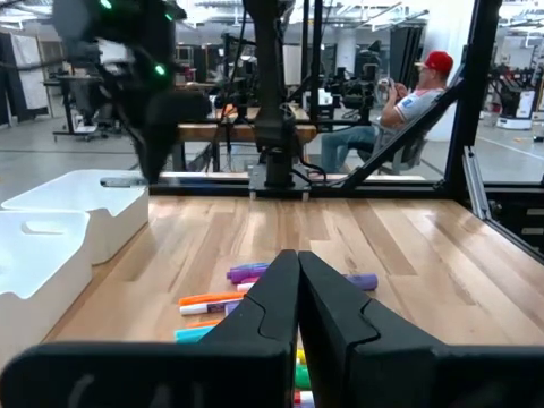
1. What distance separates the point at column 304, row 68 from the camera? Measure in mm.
about 2060 mm
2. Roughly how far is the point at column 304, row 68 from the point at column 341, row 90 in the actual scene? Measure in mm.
about 300 mm
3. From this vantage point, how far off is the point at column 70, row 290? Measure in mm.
about 399 mm
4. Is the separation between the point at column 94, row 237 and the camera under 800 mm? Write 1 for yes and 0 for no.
1
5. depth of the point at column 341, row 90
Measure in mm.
about 1891 mm
